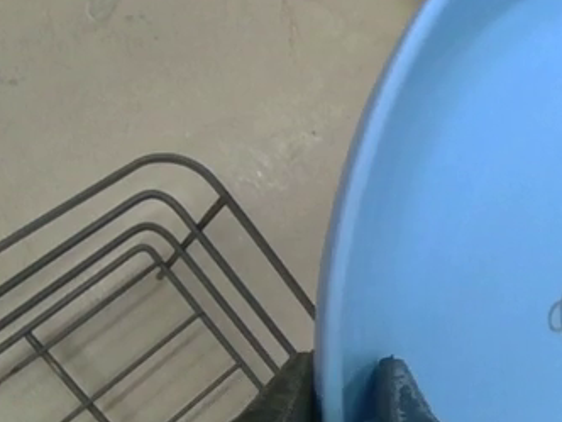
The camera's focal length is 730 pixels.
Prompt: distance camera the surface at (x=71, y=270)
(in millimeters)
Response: Estimated at 354mm.

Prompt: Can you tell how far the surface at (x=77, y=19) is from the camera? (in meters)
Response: 0.372m.

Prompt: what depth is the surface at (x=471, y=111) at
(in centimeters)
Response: I'd estimate 15.0cm.

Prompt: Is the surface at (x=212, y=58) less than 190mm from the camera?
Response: Nope

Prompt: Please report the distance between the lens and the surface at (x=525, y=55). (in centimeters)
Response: Estimated at 15.5cm.

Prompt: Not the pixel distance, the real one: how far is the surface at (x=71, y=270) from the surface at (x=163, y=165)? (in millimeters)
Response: About 66mm.

